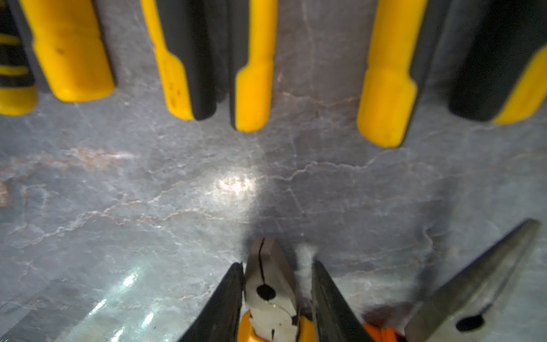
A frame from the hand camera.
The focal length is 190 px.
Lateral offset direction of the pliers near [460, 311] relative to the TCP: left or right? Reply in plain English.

To grasp the pliers near [460, 311], the jaws have to slide right.

